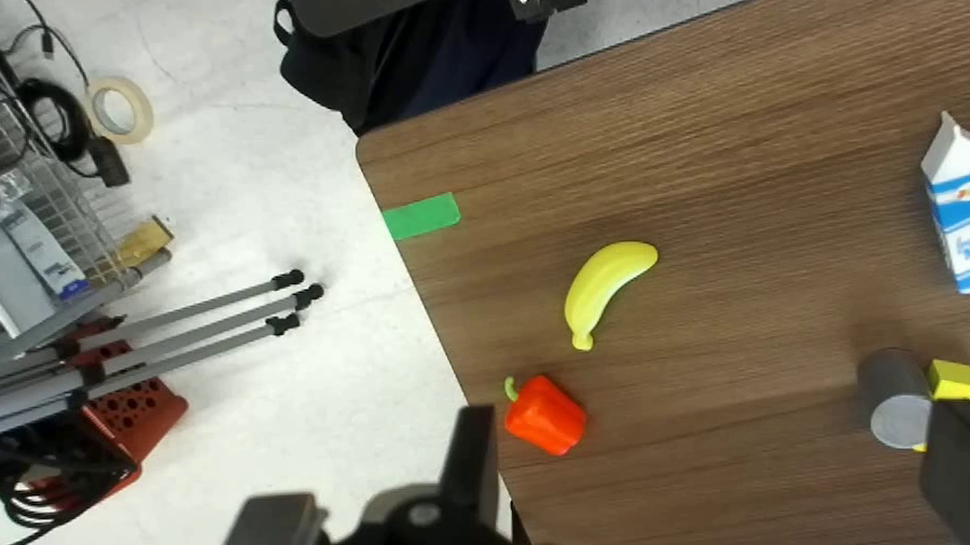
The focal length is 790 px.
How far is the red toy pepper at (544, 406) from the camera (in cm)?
61.4
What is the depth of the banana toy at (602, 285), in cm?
56.4
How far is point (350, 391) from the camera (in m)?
1.615
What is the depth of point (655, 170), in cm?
54.3
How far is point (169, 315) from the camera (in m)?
1.511
